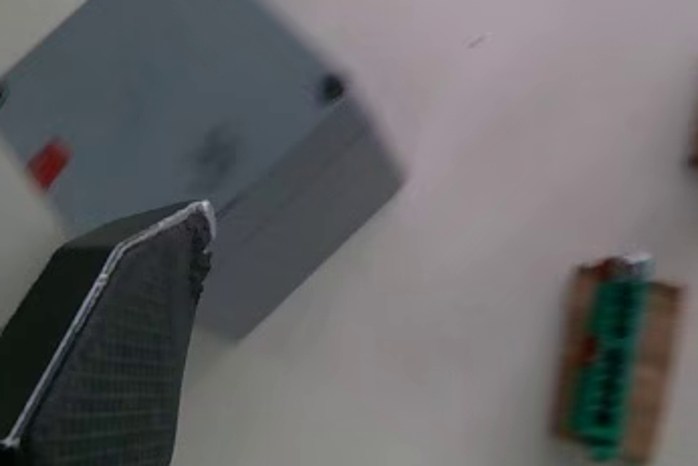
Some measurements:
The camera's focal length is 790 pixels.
Prompt: The green terminal block @ x=602, y=398, length end to end?
(A) 3.9 in
(B) 0.9 in
(C) 1.8 in
Response: (C)

Prompt: For my lab report, what is the width of the green terminal block @ x=602, y=398?
Response: 0.5 in

Prompt: Estimate the distance between the camera and the green terminal block @ x=602, y=398.
(A) 11.3 in
(B) 4.7 in
(C) 17.5 in
(D) 7.3 in
Response: (D)

